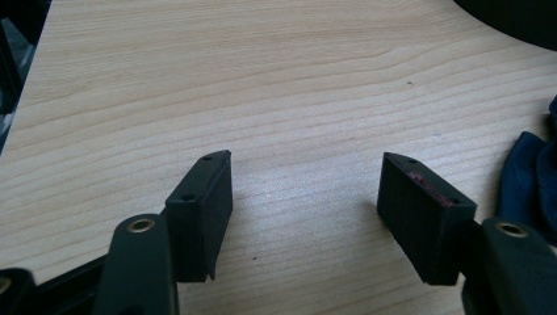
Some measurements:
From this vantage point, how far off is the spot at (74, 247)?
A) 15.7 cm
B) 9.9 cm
B
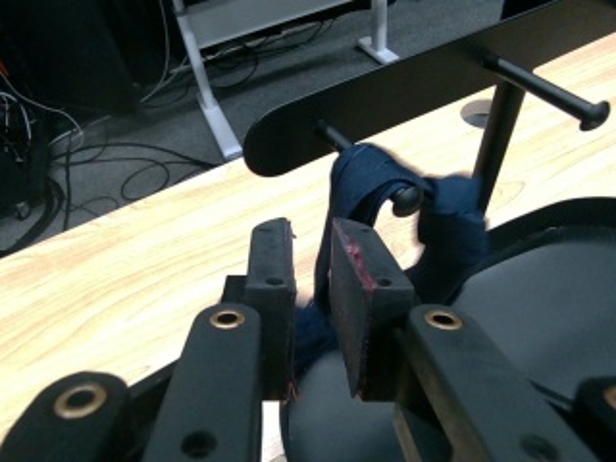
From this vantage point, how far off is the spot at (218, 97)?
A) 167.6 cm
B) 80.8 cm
A
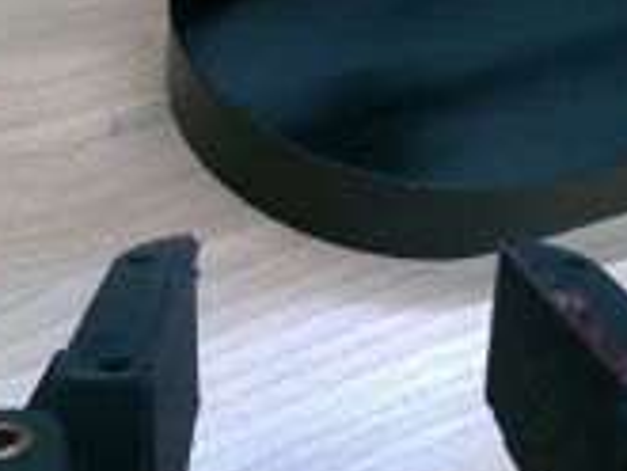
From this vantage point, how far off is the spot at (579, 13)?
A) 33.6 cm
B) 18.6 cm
A
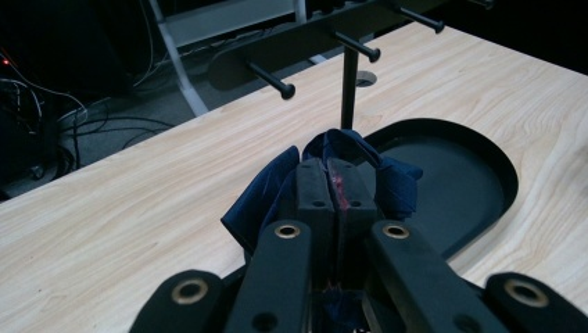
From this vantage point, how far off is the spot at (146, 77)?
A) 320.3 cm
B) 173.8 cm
B
